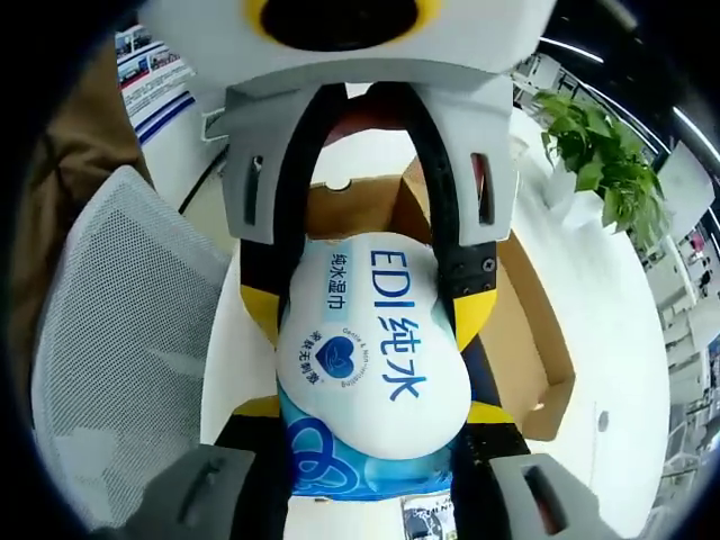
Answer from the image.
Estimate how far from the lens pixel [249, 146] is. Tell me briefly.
Its depth is about 6.1 centimeters.
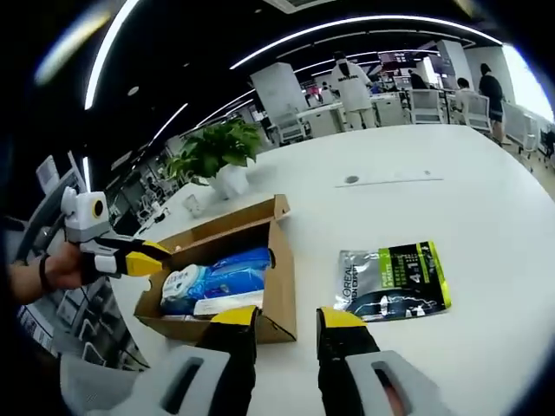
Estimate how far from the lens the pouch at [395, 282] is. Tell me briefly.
Its depth is about 20.7 centimeters.
